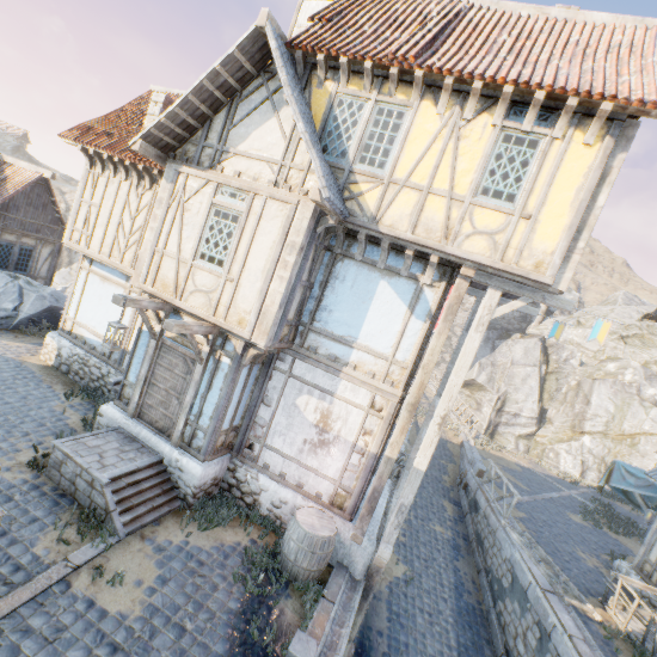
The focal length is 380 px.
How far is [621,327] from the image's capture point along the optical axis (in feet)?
128

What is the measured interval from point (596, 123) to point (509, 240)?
2.21 metres

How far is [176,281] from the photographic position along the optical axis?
8.56m

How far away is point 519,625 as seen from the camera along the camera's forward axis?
419 inches

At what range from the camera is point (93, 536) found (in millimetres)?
6396

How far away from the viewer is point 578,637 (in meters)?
8.92

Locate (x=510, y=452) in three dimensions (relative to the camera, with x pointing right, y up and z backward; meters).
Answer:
(11.12, -7.59, -23.84)

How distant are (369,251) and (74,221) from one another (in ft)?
31.0

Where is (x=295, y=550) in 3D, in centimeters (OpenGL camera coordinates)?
(-65, -427, -732)

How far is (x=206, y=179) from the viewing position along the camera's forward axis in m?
8.37

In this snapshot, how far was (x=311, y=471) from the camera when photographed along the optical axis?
340 inches

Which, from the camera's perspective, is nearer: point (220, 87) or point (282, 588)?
point (282, 588)

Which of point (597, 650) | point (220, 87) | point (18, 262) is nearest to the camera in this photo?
point (220, 87)

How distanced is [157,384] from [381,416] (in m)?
5.26

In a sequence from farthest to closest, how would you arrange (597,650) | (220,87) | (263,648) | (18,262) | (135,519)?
(18,262), (597,650), (220,87), (135,519), (263,648)

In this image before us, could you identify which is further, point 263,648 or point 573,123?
point 573,123

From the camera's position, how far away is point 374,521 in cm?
875

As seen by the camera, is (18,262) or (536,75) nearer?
(536,75)

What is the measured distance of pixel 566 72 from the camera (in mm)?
6850

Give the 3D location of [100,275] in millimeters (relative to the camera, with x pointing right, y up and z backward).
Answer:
(-7244, 1684, -11876)

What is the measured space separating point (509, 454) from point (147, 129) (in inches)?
964

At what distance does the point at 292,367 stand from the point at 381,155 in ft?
15.9

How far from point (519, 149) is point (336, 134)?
347 centimetres
